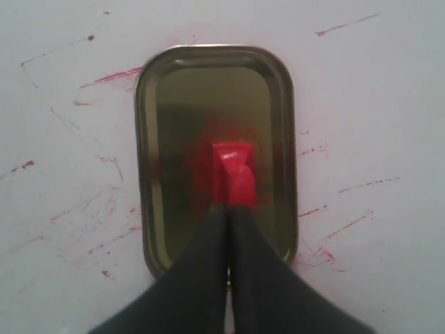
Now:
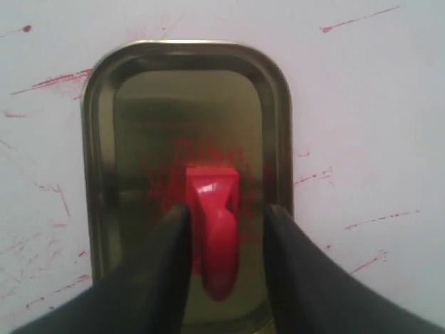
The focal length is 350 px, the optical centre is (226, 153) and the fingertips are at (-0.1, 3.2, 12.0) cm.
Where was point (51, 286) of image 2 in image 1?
[108, 236]
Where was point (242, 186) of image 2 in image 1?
[256, 157]
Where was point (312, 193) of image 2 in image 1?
[312, 163]
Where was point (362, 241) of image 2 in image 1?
[353, 202]
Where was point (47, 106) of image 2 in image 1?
[106, 96]
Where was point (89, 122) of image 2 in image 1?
[139, 109]
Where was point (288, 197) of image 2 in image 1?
[292, 167]
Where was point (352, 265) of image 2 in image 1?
[345, 222]
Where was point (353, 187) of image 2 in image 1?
[344, 158]
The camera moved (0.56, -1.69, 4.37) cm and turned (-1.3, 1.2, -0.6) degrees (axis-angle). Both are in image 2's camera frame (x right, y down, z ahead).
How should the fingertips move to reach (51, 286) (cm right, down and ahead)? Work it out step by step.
In image 1: (108, 236)
Lens distortion: small
Corrected for the turn = (108, 236) rotated by (1.3, -1.2, 0.6) degrees = (100, 227)
Parallax in y = 227 - 286 = -59 px
Pixels from centre = 227 - 153 = 74 px
Depth = (focal length × move down - pixels from centre × move ahead) / parallax = (350 × (-1.69) - 74 × 4.37) / (-59) = (-591.5 - 323.38) / (-59) = -914.88 / (-59) = 15.5 cm
Right of the camera ≈ -7.6 cm
Down from the camera ≈ 5.8 cm
From the fingertips = (right, down, depth) - fingertips = (-7.6, 5.8, 15.5) - (-0.1, 3.2, 12.0) = (-7.5, 2.6, 3.5) cm
Would the fingertips close on that exact spot? no
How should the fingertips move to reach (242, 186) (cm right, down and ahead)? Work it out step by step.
In image 1: (256, 157)
Lens distortion: small
Corrected for the turn = (256, 157) rotated by (1.3, -1.2, 0.6) degrees = (249, 149)
Parallax in y = 149 - 186 = -37 px
Pixels from centre = 149 - 153 = -4 px
Depth = (focal length × move down - pixels from centre × move ahead) / parallax = (350 × (-1.69) - (-4) × 4.37) / (-37) = (-591.5 - (-17.48)) / (-37) = -574.02 / (-37) = 15.5 cm
Right of the camera = (x - centre x) × depth / focal length = (242 - 226) × 15.5 / 350 = 0.7 cm
Down from the camera = (y - centre y) × depth / focal length = (186 - 153) × 15.5 / 350 = 1.5 cm
From the fingertips = (right, down, depth) - fingertips = (0.7, 1.5, 15.5) - (-0.1, 3.2, 12.0) = (0.8, -1.7, 3.5) cm
Would the fingertips close on that exact spot? no
